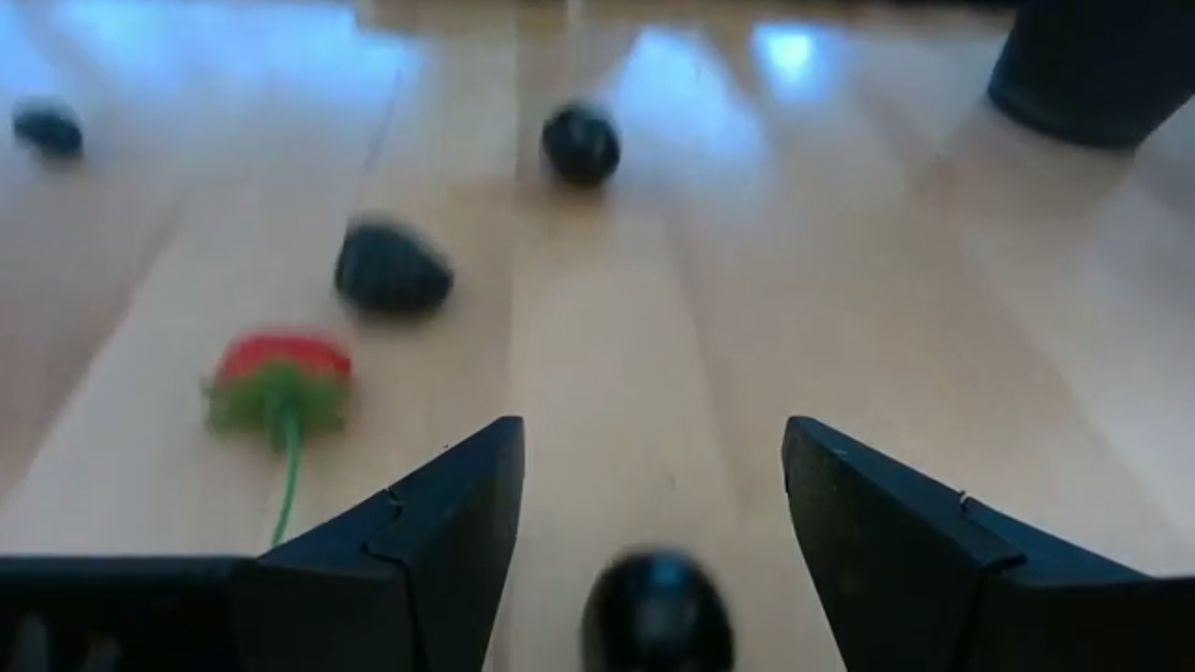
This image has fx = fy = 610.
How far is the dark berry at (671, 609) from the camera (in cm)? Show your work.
Physical size ~ 2.3 cm
Opposite edges: (585, 609), (725, 609)
Size in the image = 725 - 585 = 140 px
Depth = focal length * physical size / size in the image = 610 * 2.3 / 140 = 10.0 cm
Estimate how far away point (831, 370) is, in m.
0.16
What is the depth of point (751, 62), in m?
0.28
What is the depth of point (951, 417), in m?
0.15
